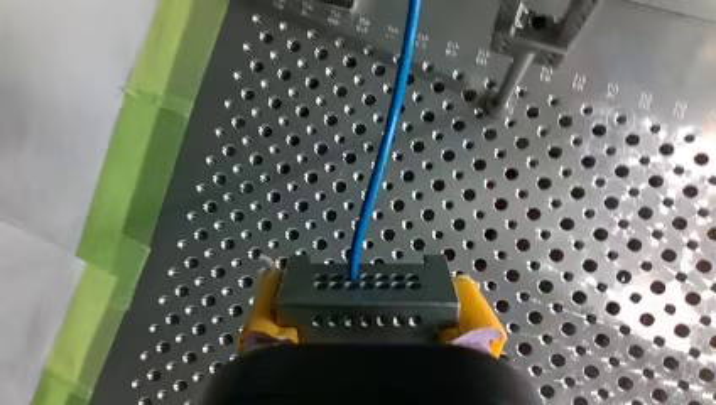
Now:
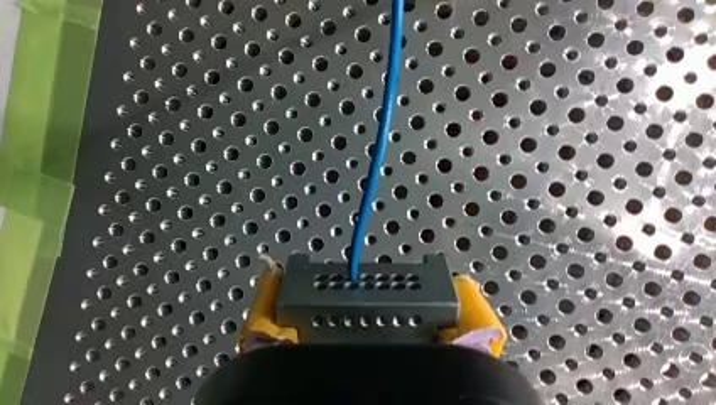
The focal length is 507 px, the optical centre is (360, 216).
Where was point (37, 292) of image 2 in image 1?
[103, 340]
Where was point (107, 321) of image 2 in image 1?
[162, 373]
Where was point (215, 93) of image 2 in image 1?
[284, 182]
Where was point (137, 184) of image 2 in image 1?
[206, 253]
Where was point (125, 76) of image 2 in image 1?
[208, 159]
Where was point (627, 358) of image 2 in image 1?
out of view
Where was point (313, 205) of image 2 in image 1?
hidden
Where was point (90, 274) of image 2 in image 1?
[153, 329]
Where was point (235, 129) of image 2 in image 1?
[298, 213]
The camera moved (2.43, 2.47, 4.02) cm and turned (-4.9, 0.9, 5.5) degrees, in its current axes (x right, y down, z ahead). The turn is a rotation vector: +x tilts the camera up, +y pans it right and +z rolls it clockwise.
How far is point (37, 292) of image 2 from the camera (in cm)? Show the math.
Same point in image 1: (103, 340)
Lens distortion: small
With the camera's turn undone = (103, 340) rotated by (4.9, -0.9, -5.5) degrees = (109, 320)
Parallax in x = 109 − 37 = 72 px
Pixels from centre = 109 − 360 = -251 px
Depth = (focal length × move right − pixels from centre × move ahead) ÷ parallax = (507 × 2.43 − (-251) × 4.02) ÷ 72 = (1232.01 − (-1009.02)) ÷ 72 = 2241.03 ÷ 72 = 31.1 cm
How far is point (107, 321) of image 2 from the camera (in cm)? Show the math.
Same point in image 1: (162, 373)
Lens distortion: small
With the camera's turn undone = (162, 373) rotated by (4.9, -0.9, -5.5) degrees = (171, 346)
Parallax in x = 171 − 107 = 64 px
Pixels from centre = 171 − 360 = -189 px
Depth = (focal length × move right − pixels from centre × move ahead) ÷ parallax = (507 × 2.43 − (-189) × 4.02) ÷ 64 = (1232.01 − (-759.78)) ÷ 64 = 1991.79 ÷ 64 = 31.1 cm
